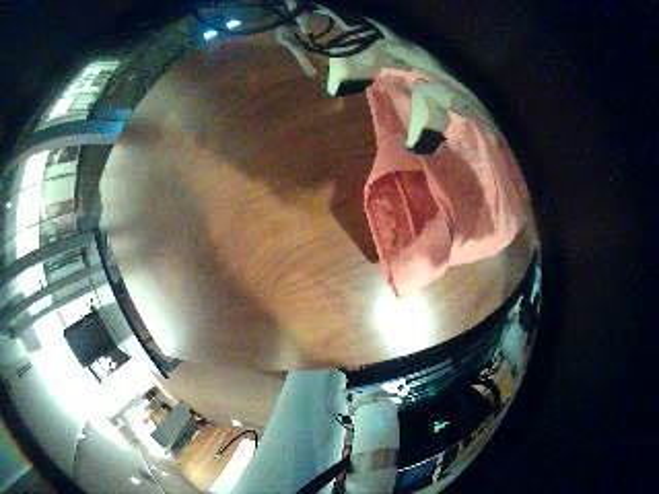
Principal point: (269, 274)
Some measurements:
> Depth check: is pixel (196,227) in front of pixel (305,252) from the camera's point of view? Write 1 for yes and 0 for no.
0
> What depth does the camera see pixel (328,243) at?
5.1in.
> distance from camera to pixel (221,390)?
81.2in.
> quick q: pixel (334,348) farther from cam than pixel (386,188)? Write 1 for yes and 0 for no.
1
